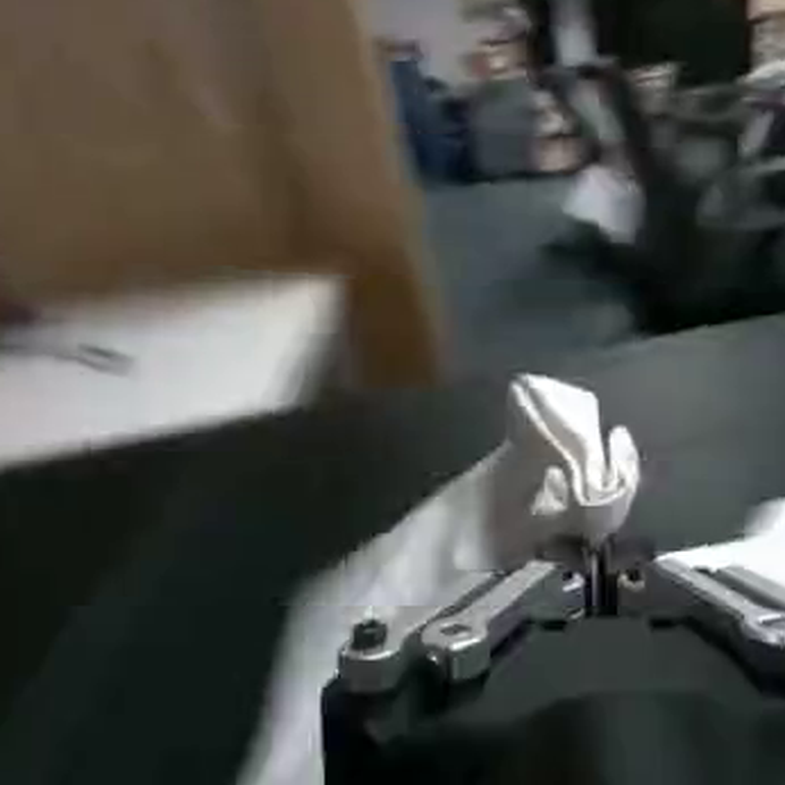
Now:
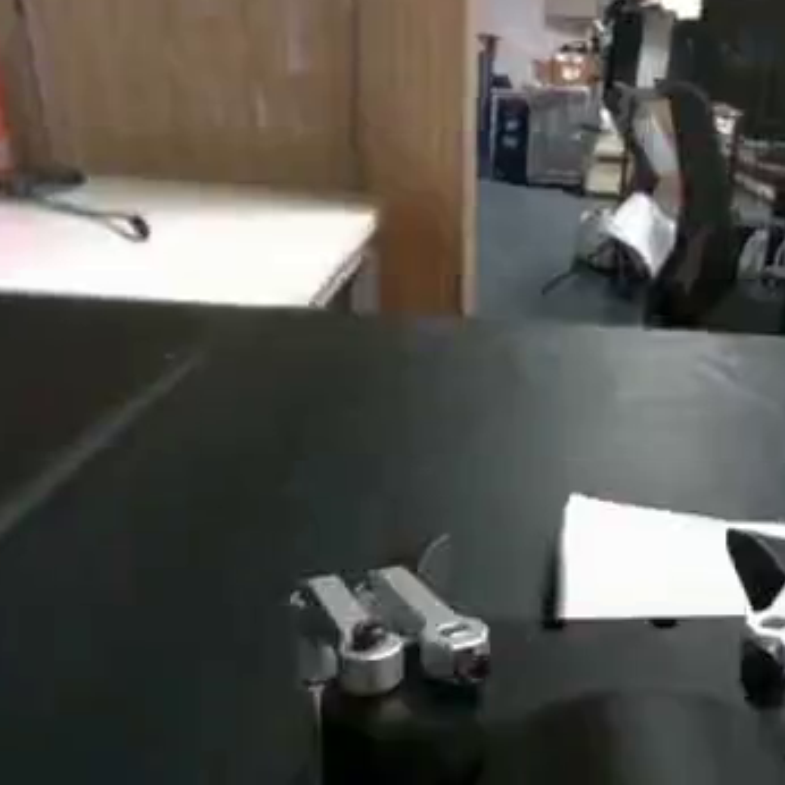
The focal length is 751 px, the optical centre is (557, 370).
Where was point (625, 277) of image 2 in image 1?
[598, 256]
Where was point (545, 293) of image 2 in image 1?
[527, 288]
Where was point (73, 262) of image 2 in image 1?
[61, 414]
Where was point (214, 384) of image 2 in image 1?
[216, 519]
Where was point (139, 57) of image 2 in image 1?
[73, 184]
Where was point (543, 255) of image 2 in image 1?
[517, 249]
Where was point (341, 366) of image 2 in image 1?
[329, 468]
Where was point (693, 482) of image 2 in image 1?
[670, 509]
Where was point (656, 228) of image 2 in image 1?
[616, 199]
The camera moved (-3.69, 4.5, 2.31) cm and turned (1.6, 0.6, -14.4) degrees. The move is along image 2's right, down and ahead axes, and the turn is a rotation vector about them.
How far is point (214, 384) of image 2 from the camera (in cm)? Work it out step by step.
In image 1: (216, 519)
Lens distortion: small
Corrected for the turn = (216, 519) rotated by (-1.6, -0.6, 14.4) degrees = (176, 450)
Parallax in y = 450 − 384 = 66 px
Pixels from centre = 450 − 370 = 80 px
Depth = (focal length × move down − pixels from centre × move ahead) ÷ parallax = (751 × 4.5 − 80 × 2.31) ÷ 66 = (3379.5 − 184.8) ÷ 66 = 3194.7 ÷ 66 = 48.4 cm
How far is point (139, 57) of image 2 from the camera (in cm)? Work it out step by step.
In image 1: (73, 184)
Lens distortion: small
Corrected for the turn = (73, 184) rotated by (-1.6, -0.6, 14.4) degrees = (125, 90)
Parallax in y = 90 − 57 = 33 px
Pixels from centre = 90 − 370 = -280 px
Depth = (focal length × move down − pixels from centre × move ahead) ÷ parallax = (751 × 4.5 − (-280) × 2.31) ÷ 33 = (3379.5 − (-646.8)) ÷ 33 = 4026.3 ÷ 33 = 122.0 cm
